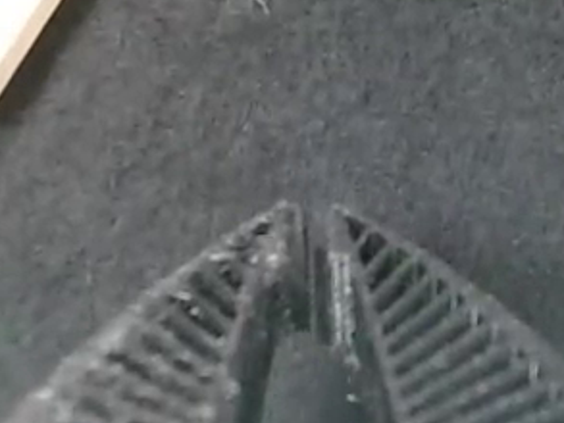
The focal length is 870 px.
**Question:** Between the spot at pixel (212, 333) and the spot at pixel (43, 327), which is further from where the shot was taken?
**Answer:** The spot at pixel (43, 327) is more distant.

**Question:** Determine whether the spot at pixel (370, 212) is positioned at a distance of less than 0.07 m from the camera.
**Answer:** no

**Question:** Estimate depth: the spot at pixel (31, 370).
**Answer:** About 0.15 m.

**Question:** Which is farther from the spot the photo was taken from, the spot at pixel (58, 254) or the spot at pixel (289, 277)?
**Answer:** The spot at pixel (58, 254) is the more distant one.

